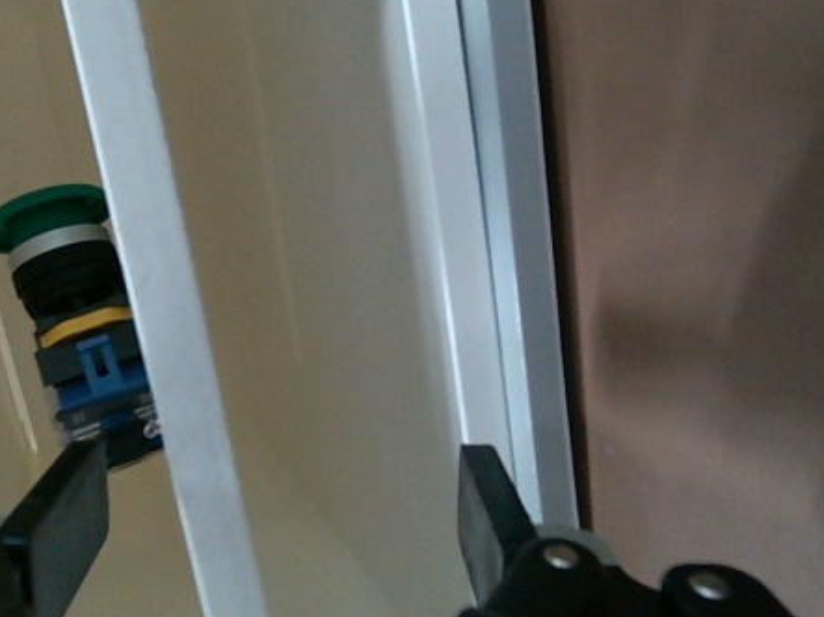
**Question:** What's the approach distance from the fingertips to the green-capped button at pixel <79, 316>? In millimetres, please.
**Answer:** roughly 25 millimeters

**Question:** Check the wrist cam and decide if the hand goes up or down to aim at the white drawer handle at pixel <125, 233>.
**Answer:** up

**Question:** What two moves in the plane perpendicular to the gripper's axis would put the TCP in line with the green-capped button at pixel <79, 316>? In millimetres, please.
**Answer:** left by 54 millimeters, up by 35 millimeters

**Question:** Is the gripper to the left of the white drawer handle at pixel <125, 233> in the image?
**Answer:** no

